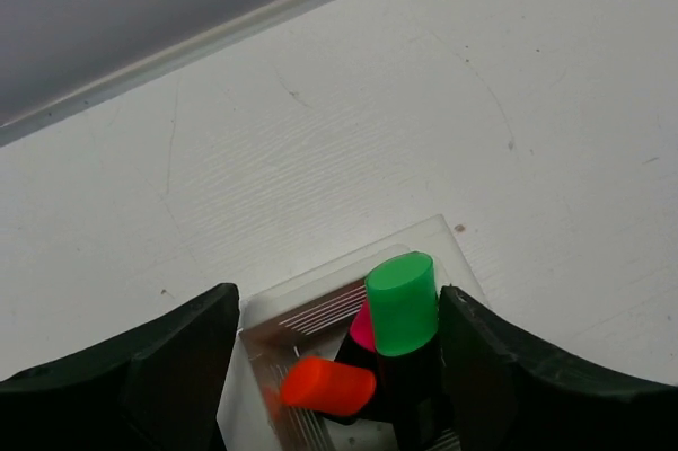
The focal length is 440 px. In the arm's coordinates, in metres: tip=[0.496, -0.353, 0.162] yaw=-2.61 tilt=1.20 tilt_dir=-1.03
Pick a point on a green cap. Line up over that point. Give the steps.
Green cap: at (399, 285)
Spot straight below the gripper: (341, 311)
Gap right in the picture ≈ 0.021 m
Gap up in the picture ≈ 0.003 m
Picture right, in the arm's axes = (cos(yaw), sin(yaw)) = (cos(-2.61), sin(-2.61)) = (-0.862, -0.507)
Picture up, in the arm's axes = (-sin(yaw), cos(yaw)) = (0.507, -0.862)
Move = gap right × picture right + gap up × picture up = 0.021 × (-0.862, -0.507) + 0.003 × (0.507, -0.862) = (-0.017, -0.013) m
Goal = tip + move = (0.496, -0.353) + (-0.017, -0.013) = (0.479, -0.366) m
Length of the move = √((-0.017)² + (-0.013)²) = 0.021 m
Lined up before the move (within 0.02 m)? 0.021 ≥ 0.02, so no
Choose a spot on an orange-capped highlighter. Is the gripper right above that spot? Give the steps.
Orange-capped highlighter: at (327, 387)
Spot straight below the gripper: (341, 311)
Gap right in the picture ≈ -0.005 m
Gap up in the picture ≈ -0.030 m
Picture right, in the arm's axes = (cos(yaw), sin(yaw)) = (cos(-2.61), sin(-2.61)) = (-0.862, -0.507)
Picture up, in the arm's axes = (-sin(yaw), cos(yaw)) = (0.507, -0.862)
Move = gap right × picture right + gap up × picture up = -0.005 × (-0.862, -0.507) + (-0.030) × (0.507, -0.862) = (-0.011, 0.028) m
Goal = tip + move = (0.496, -0.353) + (-0.011, 0.028) = (0.485, -0.325) m
Length of the move = √((-0.011)² + 0.028²) = 0.030 m
Lined up (within 0.02 m)? 0.030 ≥ 0.02, so no
